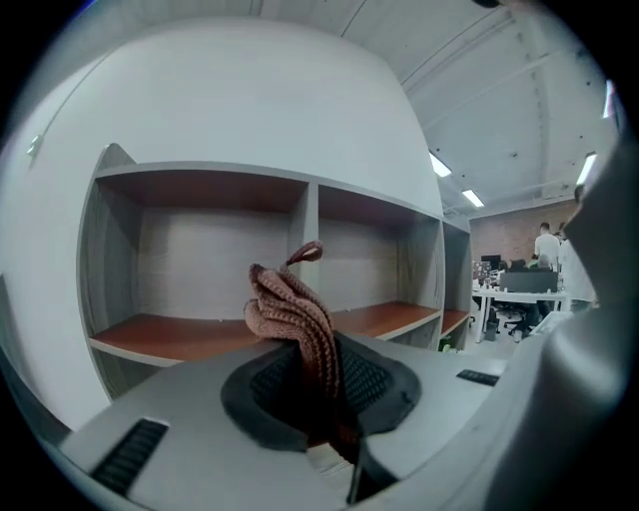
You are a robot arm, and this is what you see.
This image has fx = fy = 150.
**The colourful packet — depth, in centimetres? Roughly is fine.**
There isn't a colourful packet in this view.

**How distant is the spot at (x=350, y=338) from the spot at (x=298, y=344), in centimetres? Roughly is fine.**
~4 cm

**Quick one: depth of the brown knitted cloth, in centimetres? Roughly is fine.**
~9 cm

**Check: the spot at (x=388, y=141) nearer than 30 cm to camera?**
no

